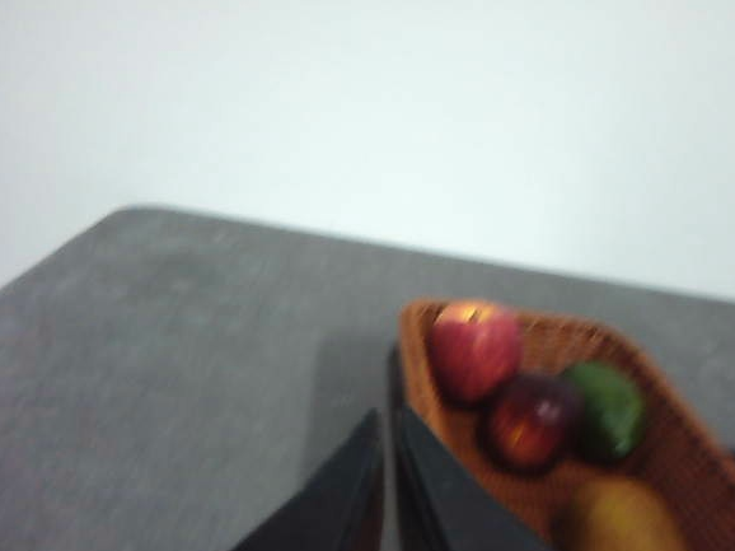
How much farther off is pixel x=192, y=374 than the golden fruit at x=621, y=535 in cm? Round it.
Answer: 16
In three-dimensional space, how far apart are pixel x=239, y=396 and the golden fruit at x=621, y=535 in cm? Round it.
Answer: 26
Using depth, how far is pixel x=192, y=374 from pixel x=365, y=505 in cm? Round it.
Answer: 36
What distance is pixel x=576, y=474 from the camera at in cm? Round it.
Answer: 38
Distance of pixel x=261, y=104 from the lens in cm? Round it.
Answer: 69
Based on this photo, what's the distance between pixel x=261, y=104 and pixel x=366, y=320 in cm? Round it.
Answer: 30
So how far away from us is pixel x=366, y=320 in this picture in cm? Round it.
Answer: 55
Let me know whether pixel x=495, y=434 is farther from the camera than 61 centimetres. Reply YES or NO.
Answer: NO
